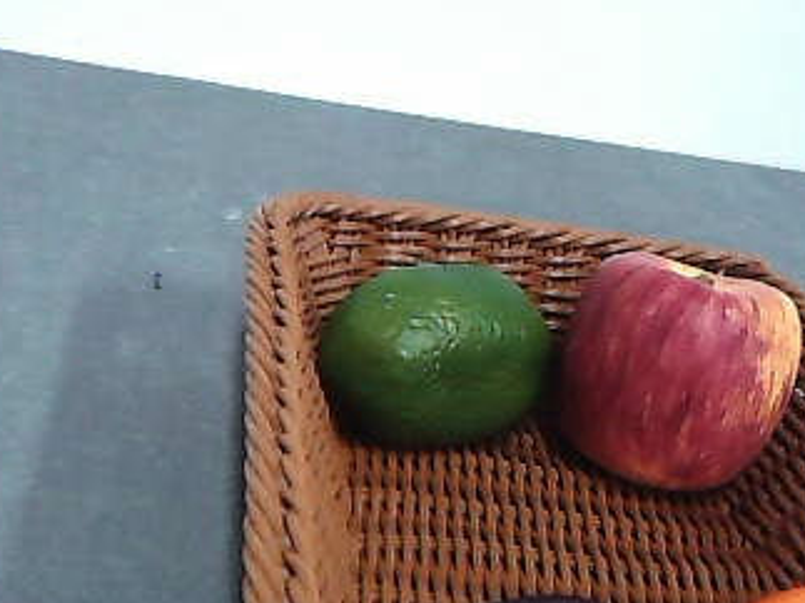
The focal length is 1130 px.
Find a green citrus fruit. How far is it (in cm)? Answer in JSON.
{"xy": [434, 350], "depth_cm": 33.8}
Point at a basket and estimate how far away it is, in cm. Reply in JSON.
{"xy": [367, 541], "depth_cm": 32.5}
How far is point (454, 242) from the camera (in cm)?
40.6
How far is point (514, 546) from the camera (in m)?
0.336
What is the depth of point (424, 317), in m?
0.339
